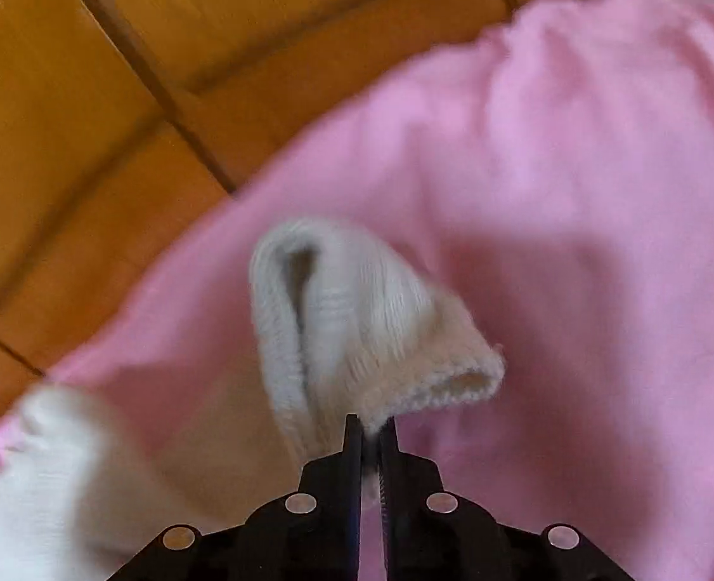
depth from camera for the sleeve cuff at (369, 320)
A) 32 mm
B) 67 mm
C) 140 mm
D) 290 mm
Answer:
C)
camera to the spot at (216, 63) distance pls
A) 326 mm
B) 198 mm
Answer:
A)
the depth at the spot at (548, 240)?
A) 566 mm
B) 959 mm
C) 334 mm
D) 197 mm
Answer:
D)
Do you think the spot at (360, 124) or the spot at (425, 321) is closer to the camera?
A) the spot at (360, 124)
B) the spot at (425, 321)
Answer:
B)
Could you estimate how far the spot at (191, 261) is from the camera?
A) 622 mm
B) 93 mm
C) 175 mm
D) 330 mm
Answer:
D)
